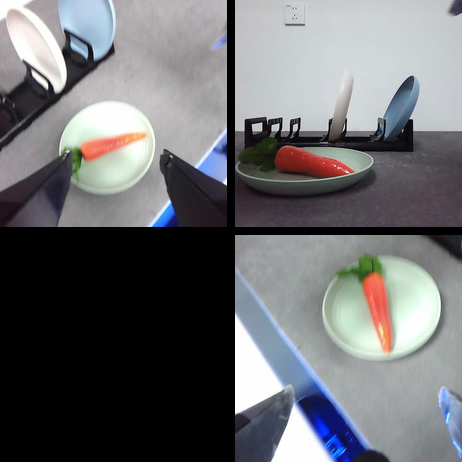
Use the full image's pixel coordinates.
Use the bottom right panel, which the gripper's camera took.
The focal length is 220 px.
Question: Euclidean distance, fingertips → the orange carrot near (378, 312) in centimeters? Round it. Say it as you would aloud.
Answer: Twenty-five centimetres.

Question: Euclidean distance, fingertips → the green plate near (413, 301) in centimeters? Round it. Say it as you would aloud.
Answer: Thirty centimetres.

